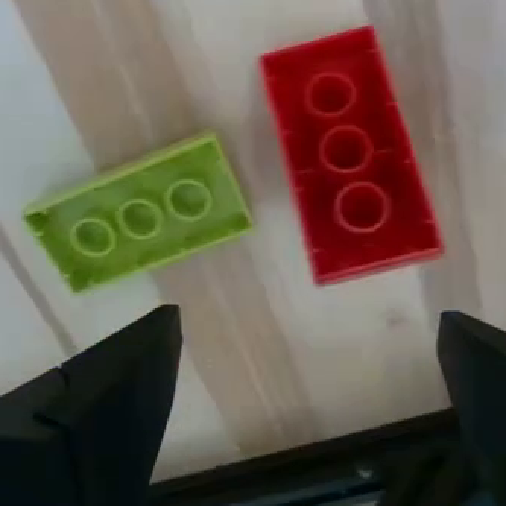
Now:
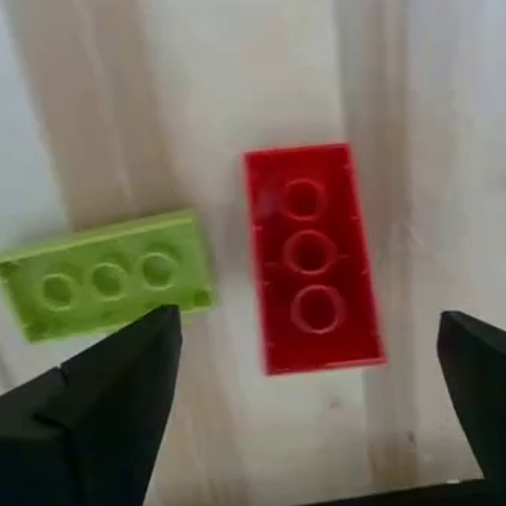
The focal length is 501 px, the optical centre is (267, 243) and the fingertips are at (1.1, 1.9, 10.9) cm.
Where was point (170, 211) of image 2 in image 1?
[193, 134]
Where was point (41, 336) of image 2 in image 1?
[84, 285]
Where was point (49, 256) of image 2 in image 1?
[76, 200]
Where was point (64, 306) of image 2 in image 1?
[101, 251]
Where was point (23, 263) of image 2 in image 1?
[52, 212]
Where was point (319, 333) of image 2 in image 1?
[367, 232]
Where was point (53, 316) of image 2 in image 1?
[92, 263]
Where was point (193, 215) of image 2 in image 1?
[216, 133]
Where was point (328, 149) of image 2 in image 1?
[350, 35]
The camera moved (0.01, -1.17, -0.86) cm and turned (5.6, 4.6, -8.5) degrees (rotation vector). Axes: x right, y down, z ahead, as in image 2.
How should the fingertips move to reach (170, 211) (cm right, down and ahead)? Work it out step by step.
Match in image 1: (193, 134)
Lens distortion: small
Corrected for the turn = (193, 134) rotated by (-5.6, -4.6, 8.5) degrees = (166, 170)
Shift in y = 170 - 211 = -41 px
Pixels from centre = 170 - 243 = -73 px
Depth = (focal length × move down - pixels from centre × move ahead) / shift = (501 × (-1.17) - (-73) × (-0.86)) / (-41) = (-586.17 - 62.78) / (-41) = -648.95 / (-41) = 15.8 cm
Right of the camera = (x - centre x) × depth / focal length = (170 - 267) × 15.8 / 501 = -3.1 cm
Down from the camera = (y - centre y) × depth / focal length = (211 - 243) × 15.8 / 501 = -1.0 cm
From the fingertips = (right, down, depth) - fingertips = (-3.1, -1.0, 15.8) - (1.1, 1.9, 10.9) = (-4.2, -2.9, 4.9) cm
Between the fingers? no
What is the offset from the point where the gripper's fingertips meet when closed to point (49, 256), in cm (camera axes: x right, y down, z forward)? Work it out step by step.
Match in image 1: (76, 200)
Lens distortion: small
Corrected for the turn = (76, 200) rotated by (-5.6, -4.6, 8.5) degrees = (35, 217)
Shift in y = 217 - 256 = -39 px
Pixels from centre = 217 - 243 = -26 px
Depth = (focal length × move down - pixels from centre × move ahead) / shift = (501 × (-1.17) - (-26) × (-0.86)) / (-39) = (-586.17 - 22.36) / (-39) = -608.53 / (-39) = 15.6 cm
Right of the camera = (x - centre x) × depth / focal length = (49 - 267) × 15.6 / 501 = -6.8 cm
Down from the camera = (y - centre y) × depth / focal length = (256 - 243) × 15.6 / 501 = 0.4 cm
From the fingertips = (right, down, depth) - fingertips = (-6.8, 0.4, 15.6) - (1.1, 1.9, 10.9) = (-7.9, -1.5, 4.7) cm
Between the fingers? no
